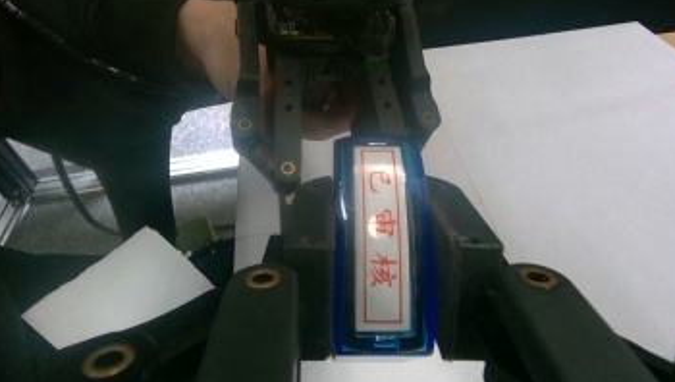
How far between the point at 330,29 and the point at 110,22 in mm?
165

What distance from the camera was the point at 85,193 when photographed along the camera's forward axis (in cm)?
135.6

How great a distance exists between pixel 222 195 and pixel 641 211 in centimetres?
114.5

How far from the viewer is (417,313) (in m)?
0.08

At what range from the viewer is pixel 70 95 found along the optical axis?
27.8 cm

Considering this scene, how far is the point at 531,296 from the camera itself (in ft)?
0.21

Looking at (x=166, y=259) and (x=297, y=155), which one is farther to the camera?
(x=166, y=259)

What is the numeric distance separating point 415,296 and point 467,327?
11 mm

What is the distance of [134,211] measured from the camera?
1.544 feet

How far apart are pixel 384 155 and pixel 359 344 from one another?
0.04 metres

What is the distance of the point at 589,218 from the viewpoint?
12.57 inches

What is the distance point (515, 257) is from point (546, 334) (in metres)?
0.27

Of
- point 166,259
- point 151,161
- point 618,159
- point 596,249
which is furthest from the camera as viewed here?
point 151,161

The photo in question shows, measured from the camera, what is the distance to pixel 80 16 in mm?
253

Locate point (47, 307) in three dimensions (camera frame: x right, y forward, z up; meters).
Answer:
(-0.205, 0.294, -0.082)

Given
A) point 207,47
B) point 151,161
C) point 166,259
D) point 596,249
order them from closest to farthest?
point 207,47 < point 596,249 < point 166,259 < point 151,161

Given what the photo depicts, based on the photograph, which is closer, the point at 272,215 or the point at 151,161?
the point at 272,215

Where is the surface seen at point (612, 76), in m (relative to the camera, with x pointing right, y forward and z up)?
(0.292, 0.441, 0.122)

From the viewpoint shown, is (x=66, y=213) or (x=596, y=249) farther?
(x=66, y=213)

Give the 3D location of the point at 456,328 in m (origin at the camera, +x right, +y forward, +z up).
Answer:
(0.022, 0.077, -0.025)

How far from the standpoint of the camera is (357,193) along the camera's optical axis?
8.8 centimetres

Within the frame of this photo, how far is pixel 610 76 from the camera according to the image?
1.450 ft

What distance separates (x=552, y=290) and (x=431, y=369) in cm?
20.7
